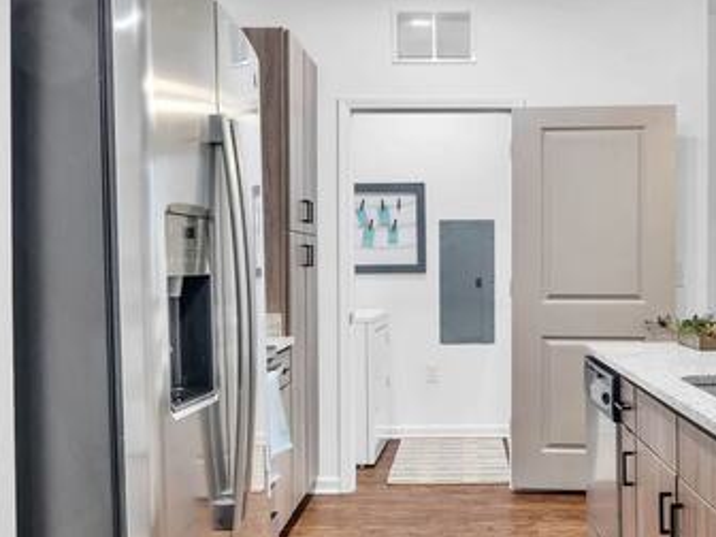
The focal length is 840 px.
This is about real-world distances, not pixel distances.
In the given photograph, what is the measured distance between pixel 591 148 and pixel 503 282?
1793 mm

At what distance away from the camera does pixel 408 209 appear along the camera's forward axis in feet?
20.3

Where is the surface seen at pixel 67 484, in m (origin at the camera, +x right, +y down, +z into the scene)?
(-0.50, 0.38, 1.54)

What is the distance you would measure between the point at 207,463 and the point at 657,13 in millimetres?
3912

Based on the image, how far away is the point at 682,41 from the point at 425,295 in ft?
8.46

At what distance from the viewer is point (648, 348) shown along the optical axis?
124 inches

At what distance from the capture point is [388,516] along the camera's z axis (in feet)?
13.7

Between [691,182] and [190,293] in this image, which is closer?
[190,293]

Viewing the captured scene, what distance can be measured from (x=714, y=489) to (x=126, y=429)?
4.00 feet

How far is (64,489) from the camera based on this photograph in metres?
1.54

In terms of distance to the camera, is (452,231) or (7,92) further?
(452,231)

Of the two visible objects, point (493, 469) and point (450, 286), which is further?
point (450, 286)

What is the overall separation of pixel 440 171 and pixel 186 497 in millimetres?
4732

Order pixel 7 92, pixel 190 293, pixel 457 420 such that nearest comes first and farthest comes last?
pixel 7 92
pixel 190 293
pixel 457 420

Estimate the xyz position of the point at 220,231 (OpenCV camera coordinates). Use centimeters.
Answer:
(-28, -8, 178)

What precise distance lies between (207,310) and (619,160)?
324 cm

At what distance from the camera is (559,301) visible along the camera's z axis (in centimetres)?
452

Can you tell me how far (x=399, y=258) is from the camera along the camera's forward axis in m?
6.20

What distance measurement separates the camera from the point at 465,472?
5017 millimetres

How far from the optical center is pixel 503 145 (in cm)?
610

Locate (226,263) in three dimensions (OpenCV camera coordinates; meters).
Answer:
(-0.26, -0.01, 1.79)

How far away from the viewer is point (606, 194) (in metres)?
4.45

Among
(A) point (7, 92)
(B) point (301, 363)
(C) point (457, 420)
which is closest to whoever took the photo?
(A) point (7, 92)
